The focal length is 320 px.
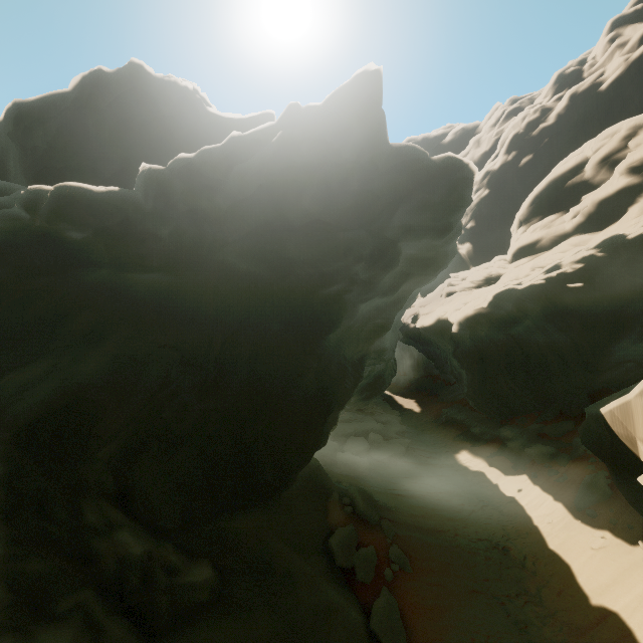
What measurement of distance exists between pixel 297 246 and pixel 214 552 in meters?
10.1

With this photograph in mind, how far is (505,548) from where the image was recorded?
13.1 meters

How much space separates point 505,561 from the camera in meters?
12.5

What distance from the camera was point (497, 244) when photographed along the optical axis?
164 feet

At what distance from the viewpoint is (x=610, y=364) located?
19.1m

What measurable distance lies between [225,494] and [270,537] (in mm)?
1923

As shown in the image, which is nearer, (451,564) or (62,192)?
(451,564)

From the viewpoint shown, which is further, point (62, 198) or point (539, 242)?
point (539, 242)

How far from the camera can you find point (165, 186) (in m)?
13.8

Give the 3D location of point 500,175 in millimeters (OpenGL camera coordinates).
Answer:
(27385, 22322, -49094)

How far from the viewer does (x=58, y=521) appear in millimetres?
7934

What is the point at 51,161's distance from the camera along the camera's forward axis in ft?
112

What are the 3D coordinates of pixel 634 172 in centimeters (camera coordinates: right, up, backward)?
(2210, 1054, -2270)

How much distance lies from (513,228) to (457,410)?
2157 centimetres

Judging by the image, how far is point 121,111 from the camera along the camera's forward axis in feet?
117

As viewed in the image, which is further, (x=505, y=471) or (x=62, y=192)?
(x=505, y=471)

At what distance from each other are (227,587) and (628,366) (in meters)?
24.5

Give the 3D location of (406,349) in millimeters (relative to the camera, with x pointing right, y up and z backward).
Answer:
(12642, -4114, -47875)

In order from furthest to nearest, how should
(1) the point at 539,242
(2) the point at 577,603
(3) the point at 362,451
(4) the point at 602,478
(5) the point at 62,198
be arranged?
(1) the point at 539,242 > (3) the point at 362,451 > (4) the point at 602,478 > (5) the point at 62,198 > (2) the point at 577,603

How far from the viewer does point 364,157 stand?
41.5 ft

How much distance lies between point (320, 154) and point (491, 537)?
17.1 meters

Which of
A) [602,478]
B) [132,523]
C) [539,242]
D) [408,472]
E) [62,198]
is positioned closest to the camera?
[132,523]

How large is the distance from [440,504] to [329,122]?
17.7 meters
